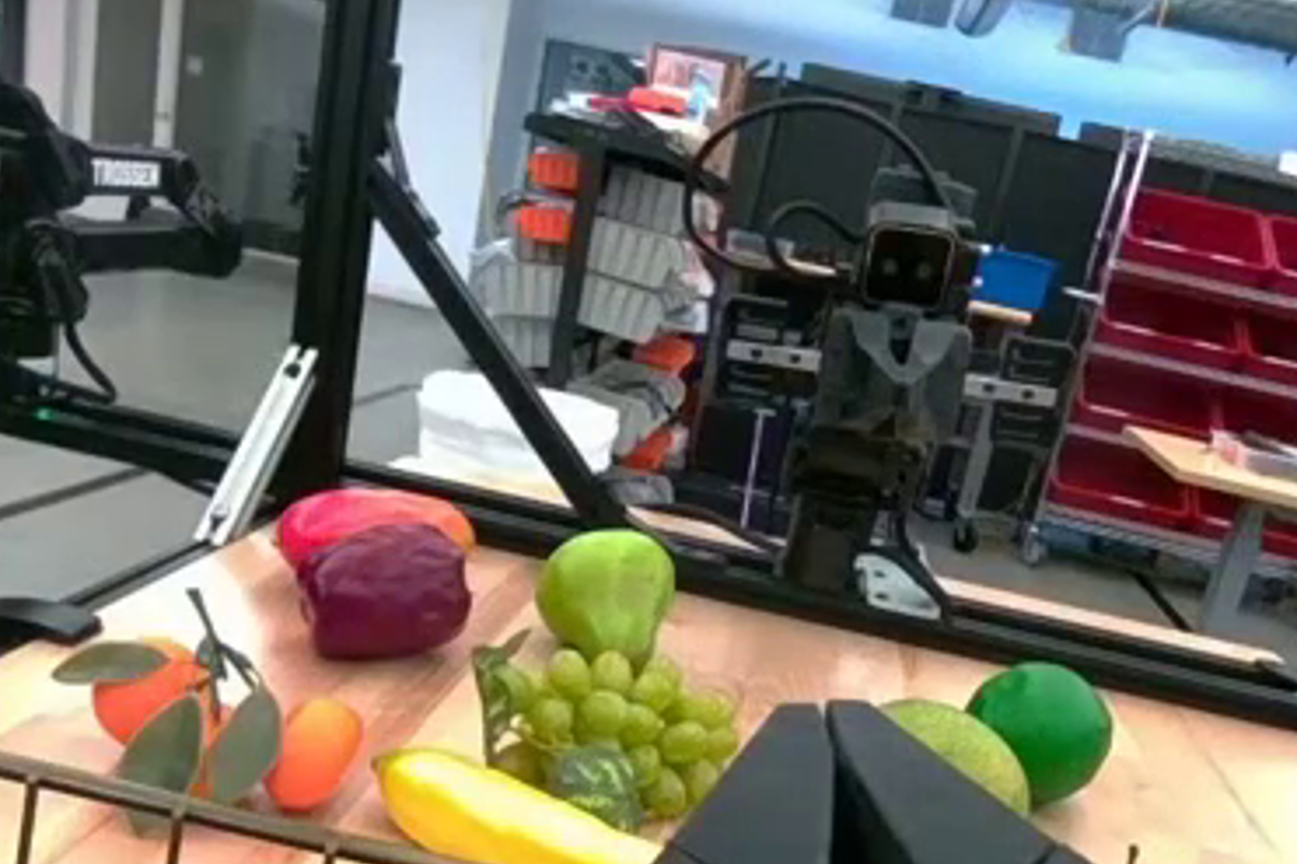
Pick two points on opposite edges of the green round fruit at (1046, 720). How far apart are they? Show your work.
True size ~ 6.4 cm
Edge pixels: (1011, 669), (1088, 781)
Apparent size = sqrt((1088 - 1011)**2 + (781 - 669)**2) = 136 px
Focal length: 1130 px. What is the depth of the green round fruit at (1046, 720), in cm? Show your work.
Distance from the camera = focal length * true size / apparent size = 1130 * 6.4 / 136 = 53.2 cm
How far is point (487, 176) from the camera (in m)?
5.014
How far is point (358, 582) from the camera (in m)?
0.546
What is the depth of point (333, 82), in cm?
69.8
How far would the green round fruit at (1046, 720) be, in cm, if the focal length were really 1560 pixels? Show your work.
Distance from the camera = focal length * true size / apparent size = 1560 * 6.4 / 136 = 73.4 cm
